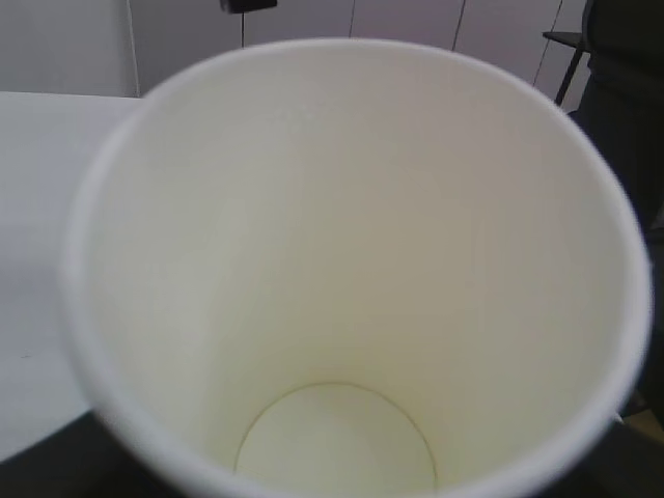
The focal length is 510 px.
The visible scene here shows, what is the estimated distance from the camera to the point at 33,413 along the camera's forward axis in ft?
0.877

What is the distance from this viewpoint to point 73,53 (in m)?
0.917

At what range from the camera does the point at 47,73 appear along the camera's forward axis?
2.959 feet

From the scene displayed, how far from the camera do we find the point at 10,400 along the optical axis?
0.898 ft

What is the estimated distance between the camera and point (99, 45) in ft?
3.105

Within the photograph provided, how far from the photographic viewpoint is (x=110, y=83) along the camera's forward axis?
3.245 ft
